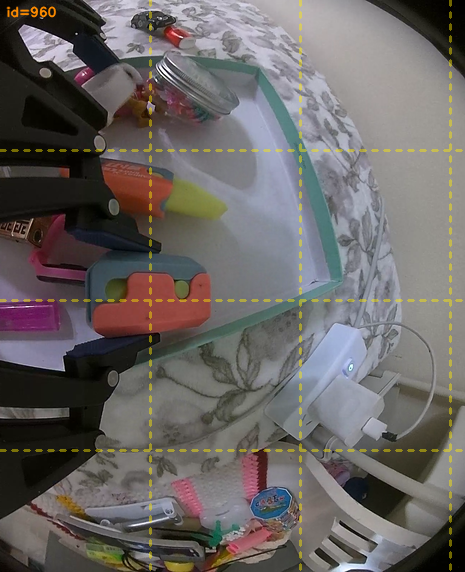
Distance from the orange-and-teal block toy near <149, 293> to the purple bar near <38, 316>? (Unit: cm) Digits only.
8.0
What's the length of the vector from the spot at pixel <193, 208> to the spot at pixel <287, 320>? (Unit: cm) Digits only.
11.9
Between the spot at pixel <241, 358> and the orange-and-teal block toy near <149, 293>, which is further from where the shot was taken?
spot at pixel <241, 358>
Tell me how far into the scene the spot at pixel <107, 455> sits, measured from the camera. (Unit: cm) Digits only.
12.8
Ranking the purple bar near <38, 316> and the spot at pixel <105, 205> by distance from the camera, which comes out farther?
purple bar near <38, 316>
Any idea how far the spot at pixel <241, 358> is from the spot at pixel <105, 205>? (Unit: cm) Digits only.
14.0
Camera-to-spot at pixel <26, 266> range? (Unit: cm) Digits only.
10.7
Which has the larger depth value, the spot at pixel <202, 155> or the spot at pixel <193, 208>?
spot at pixel <202, 155>
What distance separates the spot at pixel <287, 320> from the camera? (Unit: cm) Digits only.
17.8
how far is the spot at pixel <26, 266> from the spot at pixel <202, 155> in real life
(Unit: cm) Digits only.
14.9
